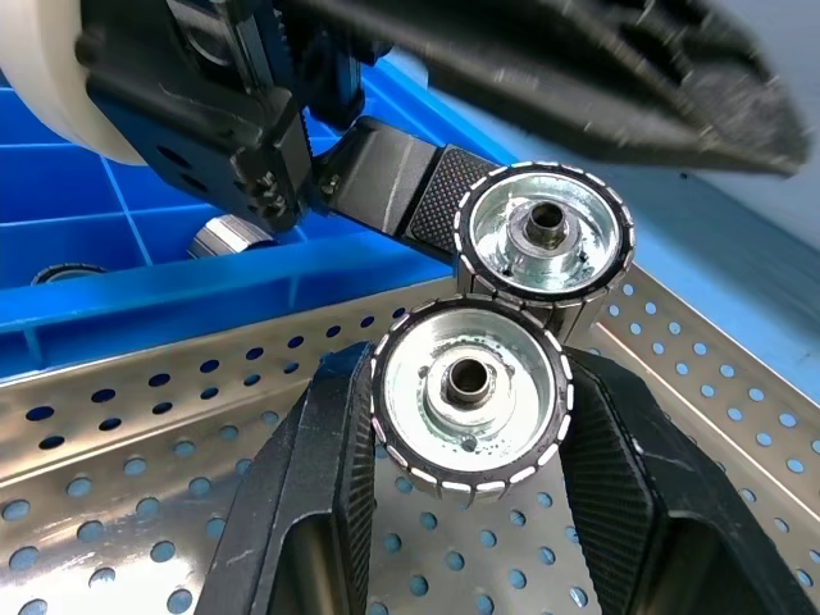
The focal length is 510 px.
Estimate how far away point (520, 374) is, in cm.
8.5
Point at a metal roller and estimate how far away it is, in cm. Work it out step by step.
Position in the image: (545, 233)
Edges: (462, 202), (622, 280)
Size in the image = √((622 − 462)² + (280 − 202)²) = 178 px
Real size ≈ 3.3 cm
Distance from the camera = focal length × real size ÷ size in the image = 510 × 3.3 ÷ 178 = 9.5 cm
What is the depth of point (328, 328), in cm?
20.5
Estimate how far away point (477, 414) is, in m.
0.08
